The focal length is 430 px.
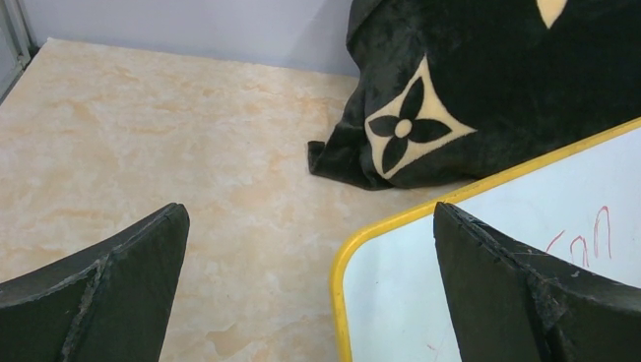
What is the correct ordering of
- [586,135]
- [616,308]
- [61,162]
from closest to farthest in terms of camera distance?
[616,308], [61,162], [586,135]

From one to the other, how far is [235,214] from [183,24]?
34.4 cm

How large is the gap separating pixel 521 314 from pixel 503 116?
459 mm

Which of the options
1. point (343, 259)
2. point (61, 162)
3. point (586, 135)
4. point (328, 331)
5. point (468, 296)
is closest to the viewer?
point (468, 296)

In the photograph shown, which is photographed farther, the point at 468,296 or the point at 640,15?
the point at 640,15

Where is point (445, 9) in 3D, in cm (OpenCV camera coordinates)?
(14.6, -20.1, 49.0)

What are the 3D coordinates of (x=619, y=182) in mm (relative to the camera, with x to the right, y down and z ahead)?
(237, 1, 340)

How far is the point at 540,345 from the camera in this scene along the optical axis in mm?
84

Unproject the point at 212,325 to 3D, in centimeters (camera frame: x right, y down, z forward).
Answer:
(-10.6, 14.1, 42.0)

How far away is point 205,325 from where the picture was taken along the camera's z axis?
41.9cm

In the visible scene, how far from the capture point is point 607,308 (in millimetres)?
65

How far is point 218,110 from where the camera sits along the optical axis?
0.615m

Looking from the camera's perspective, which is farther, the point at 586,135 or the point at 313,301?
the point at 586,135

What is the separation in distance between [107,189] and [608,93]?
611mm

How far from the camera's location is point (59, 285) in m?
0.076

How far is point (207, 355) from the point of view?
0.402 m

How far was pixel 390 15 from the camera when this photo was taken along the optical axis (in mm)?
534

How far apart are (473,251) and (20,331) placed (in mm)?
101

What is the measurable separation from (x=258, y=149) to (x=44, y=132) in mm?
272

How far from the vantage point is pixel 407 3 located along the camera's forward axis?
516 millimetres

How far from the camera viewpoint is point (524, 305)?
0.089 metres

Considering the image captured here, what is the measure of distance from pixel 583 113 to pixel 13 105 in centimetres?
73.1

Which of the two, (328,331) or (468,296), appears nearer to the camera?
(468,296)
